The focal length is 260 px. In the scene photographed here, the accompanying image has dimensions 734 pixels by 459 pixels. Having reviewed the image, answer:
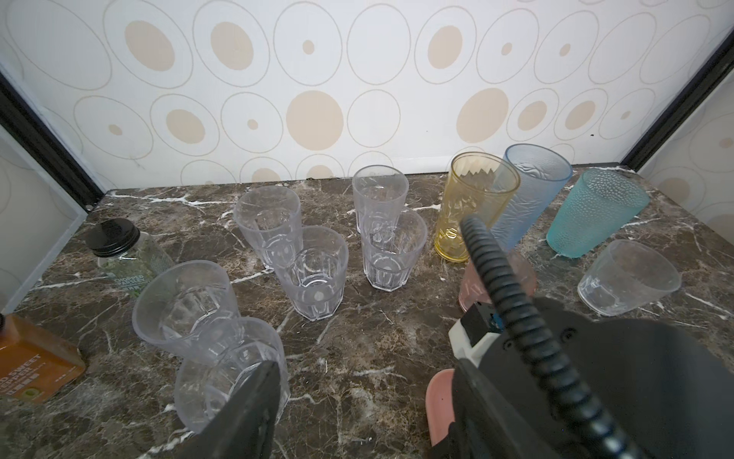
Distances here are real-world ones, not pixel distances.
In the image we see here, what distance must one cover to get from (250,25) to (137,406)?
46.6 centimetres

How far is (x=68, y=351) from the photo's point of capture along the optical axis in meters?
0.274

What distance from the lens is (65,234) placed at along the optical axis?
0.459 m

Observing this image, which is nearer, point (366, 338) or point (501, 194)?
point (501, 194)

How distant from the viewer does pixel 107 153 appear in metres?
0.461

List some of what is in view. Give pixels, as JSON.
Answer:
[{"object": "pink glass", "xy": [476, 286]}]

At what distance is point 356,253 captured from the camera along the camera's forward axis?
40.7 centimetres

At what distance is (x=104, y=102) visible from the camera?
408 mm

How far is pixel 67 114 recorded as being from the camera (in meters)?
0.411

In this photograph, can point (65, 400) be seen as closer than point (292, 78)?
Yes

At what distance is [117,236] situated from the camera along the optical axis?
0.276 m

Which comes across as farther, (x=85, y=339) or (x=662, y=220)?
(x=662, y=220)

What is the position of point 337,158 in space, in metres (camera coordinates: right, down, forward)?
(-0.056, -0.139, 0.539)

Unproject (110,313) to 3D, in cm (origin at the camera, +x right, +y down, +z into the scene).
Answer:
(-32.6, 10.0, 33.0)

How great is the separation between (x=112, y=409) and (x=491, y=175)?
19.94 inches

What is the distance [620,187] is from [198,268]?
56.6cm

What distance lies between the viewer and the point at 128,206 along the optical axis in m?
0.453

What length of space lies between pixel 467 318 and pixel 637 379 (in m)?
0.158
